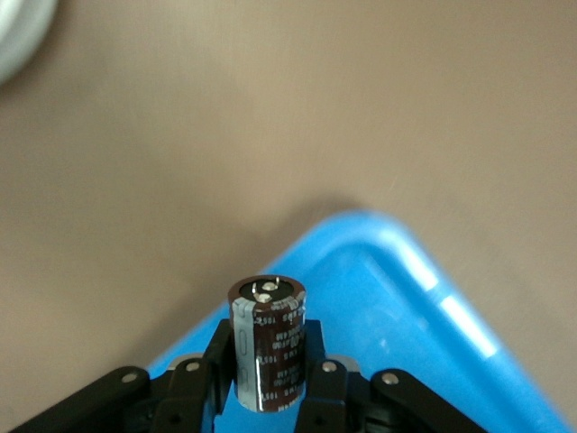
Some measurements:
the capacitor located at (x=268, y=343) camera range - 12.5 cm
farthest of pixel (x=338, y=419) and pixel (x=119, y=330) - Pixel (x=119, y=330)
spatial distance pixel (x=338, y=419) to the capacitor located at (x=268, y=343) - 4.4 cm
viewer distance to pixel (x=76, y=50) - 19.9 cm
